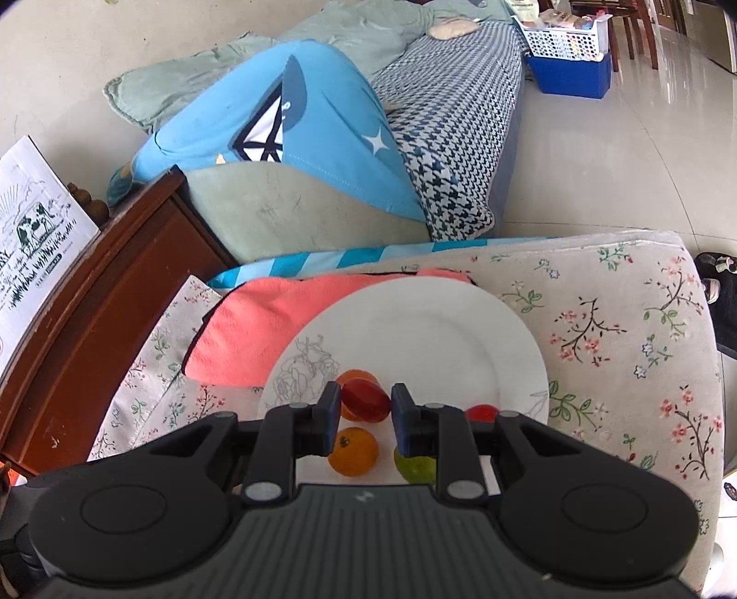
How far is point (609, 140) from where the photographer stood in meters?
0.818

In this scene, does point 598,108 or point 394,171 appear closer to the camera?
point 394,171

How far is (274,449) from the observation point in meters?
0.072

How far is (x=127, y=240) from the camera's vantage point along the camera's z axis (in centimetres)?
36.1

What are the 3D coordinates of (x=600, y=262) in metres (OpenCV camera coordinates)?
(0.192, -0.039, 0.228)

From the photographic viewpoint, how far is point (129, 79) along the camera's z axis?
0.520 m

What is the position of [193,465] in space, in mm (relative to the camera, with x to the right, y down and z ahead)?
(-36, 33, 60)

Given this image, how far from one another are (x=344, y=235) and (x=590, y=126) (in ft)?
3.773

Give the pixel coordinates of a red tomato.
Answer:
(366, 400)

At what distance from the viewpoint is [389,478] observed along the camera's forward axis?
193 millimetres

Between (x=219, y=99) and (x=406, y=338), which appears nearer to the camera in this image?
(x=406, y=338)

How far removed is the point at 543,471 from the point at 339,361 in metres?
0.215

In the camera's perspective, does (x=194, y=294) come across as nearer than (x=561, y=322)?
No

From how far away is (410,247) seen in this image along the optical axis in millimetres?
354

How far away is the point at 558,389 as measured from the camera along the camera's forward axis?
7.40 inches

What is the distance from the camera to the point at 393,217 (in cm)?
34.9

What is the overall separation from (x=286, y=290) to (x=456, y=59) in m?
0.822

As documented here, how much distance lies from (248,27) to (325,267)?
107.5 cm
